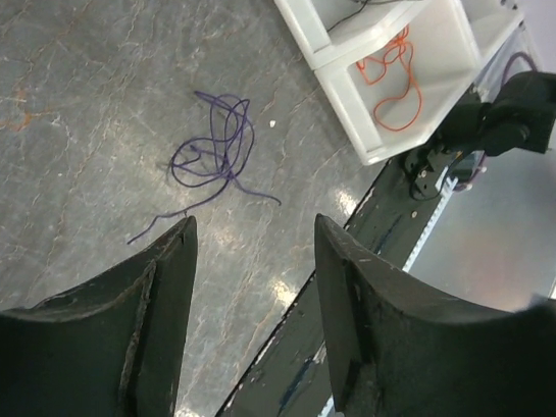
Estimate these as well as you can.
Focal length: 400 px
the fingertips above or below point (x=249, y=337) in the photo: Above.
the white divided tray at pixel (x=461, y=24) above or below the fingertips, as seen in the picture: Above.
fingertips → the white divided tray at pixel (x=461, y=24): 417 millimeters.
